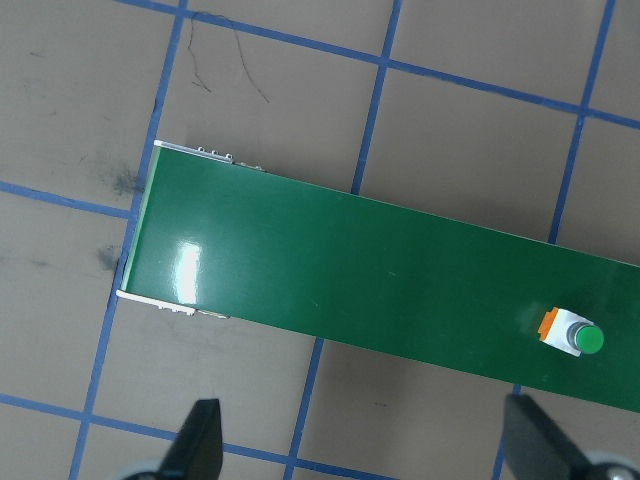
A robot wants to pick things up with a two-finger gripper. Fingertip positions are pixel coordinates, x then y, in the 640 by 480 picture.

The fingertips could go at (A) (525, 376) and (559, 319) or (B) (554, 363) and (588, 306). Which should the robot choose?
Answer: B

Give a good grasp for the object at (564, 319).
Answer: [[549, 361], [578, 299]]

